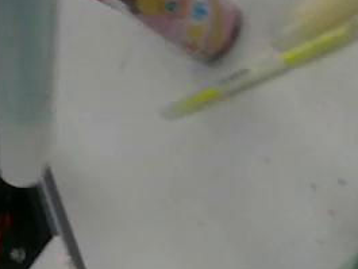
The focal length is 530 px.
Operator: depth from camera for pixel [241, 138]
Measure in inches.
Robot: approximately 13 in
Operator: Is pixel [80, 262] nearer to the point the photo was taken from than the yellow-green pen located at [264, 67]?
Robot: no
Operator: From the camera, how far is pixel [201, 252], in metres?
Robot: approximately 0.32 m
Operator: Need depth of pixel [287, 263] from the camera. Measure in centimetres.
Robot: approximately 28 cm
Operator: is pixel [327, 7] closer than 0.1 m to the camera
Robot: no
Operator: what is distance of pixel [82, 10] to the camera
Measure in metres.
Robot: approximately 0.53 m
